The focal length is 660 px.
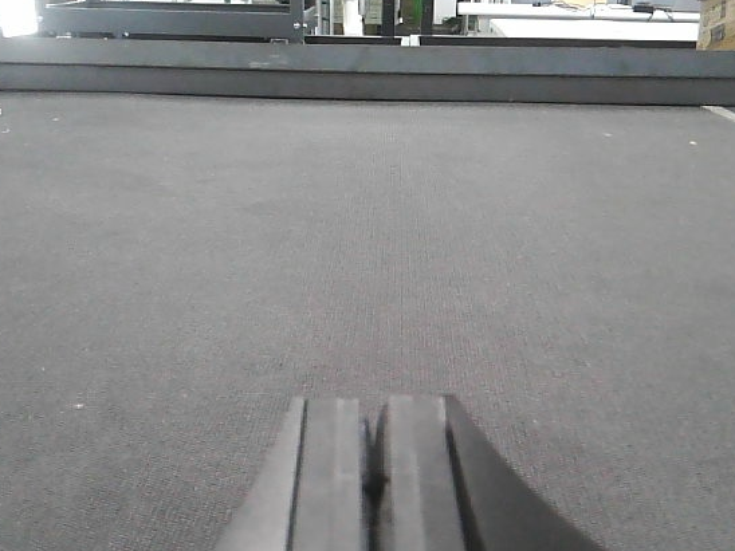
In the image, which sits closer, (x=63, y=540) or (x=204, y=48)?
(x=63, y=540)

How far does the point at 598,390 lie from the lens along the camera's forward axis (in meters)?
0.348

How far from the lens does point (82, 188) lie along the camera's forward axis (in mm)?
622

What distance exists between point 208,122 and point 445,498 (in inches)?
31.76

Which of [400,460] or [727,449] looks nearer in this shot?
[400,460]

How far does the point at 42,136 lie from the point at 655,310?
2.260 ft

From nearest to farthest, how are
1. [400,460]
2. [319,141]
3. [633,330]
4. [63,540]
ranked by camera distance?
1. [400,460]
2. [63,540]
3. [633,330]
4. [319,141]

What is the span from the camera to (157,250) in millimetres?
501

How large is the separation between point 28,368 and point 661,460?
0.321 metres

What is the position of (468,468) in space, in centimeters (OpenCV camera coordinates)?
(1.4, 2.6, 9.1)

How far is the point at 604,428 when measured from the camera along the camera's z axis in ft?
1.055

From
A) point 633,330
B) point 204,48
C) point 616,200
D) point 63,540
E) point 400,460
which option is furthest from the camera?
point 204,48

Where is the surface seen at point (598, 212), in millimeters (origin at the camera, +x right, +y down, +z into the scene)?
(202, -55, 581)

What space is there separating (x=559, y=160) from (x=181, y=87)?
1.847 ft

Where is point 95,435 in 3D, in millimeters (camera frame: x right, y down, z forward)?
(-126, 74, 313)

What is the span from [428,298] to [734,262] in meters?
0.233

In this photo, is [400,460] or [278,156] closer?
[400,460]

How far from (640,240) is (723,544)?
308 mm

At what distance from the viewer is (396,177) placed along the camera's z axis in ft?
2.178

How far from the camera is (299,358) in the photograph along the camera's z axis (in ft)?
1.221

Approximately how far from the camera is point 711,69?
92.1 cm

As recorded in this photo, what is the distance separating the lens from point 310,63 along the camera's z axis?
947 mm

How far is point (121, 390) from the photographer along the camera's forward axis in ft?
1.126
